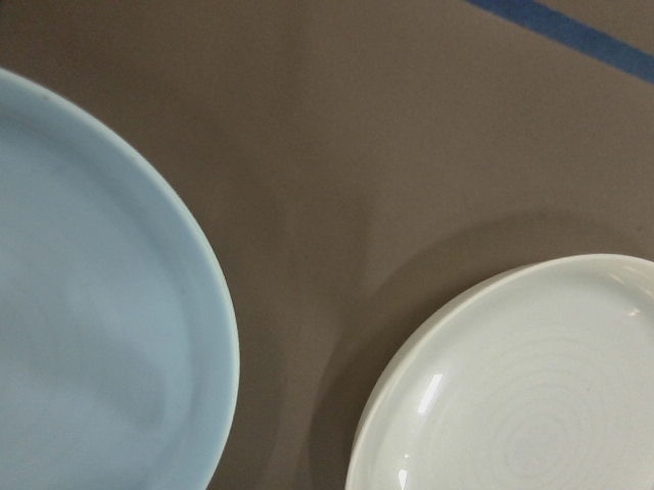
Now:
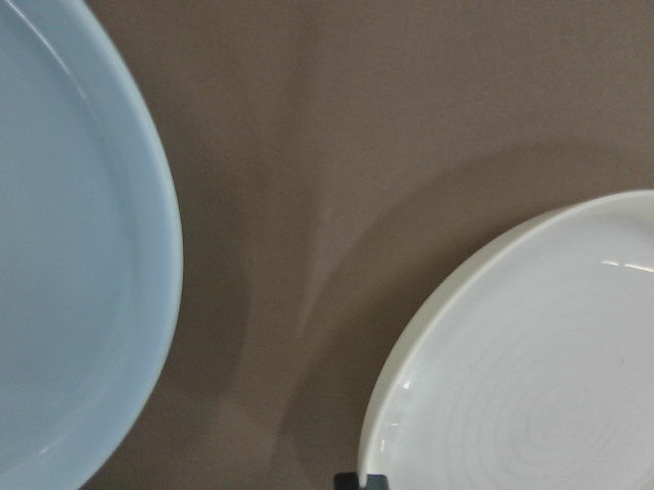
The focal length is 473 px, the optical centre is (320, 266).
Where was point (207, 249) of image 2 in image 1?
[254, 367]
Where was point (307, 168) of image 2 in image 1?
[333, 309]
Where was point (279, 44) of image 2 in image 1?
[319, 222]
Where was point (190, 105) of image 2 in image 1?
[251, 264]
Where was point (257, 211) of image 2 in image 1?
[294, 340]
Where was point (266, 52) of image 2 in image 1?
[309, 227]
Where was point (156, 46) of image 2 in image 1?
[230, 223]
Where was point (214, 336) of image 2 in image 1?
[253, 431]
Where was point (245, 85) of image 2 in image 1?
[292, 250]
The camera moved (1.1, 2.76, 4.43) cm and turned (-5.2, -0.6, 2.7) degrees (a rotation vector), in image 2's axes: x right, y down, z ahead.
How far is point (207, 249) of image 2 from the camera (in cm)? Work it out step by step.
Same point in image 1: (254, 367)
Lens distortion: small
Corrected for the turn = (254, 367) rotated by (5.2, 0.6, -2.7) degrees = (264, 326)
Disparity in y = 326 - 249 = 77 px
Pixels from centre = 326 - 266 = 60 px
Depth = (focal length × move down - pixels from centre × move ahead) / disparity = (473 × 2.76 - 60 × 4.43) / 77 = (1305.48 - 265.8) / 77 = 1039.68 / 77 = 13.5 cm
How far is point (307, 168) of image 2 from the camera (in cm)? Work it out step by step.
Same point in image 1: (333, 309)
Lens distortion: small
Corrected for the turn = (333, 309) rotated by (5.2, 0.6, -2.7) degrees = (339, 265)
Disparity in y = 265 - 168 = 97 px
Pixels from centre = 265 - 266 = -1 px
Depth = (focal length × move down - pixels from centre × move ahead) / disparity = (473 × 2.76 - (-1) × 4.43) / 97 = (1305.48 - (-4.43)) / 97 = 1309.91 / 97 = 13.5 cm
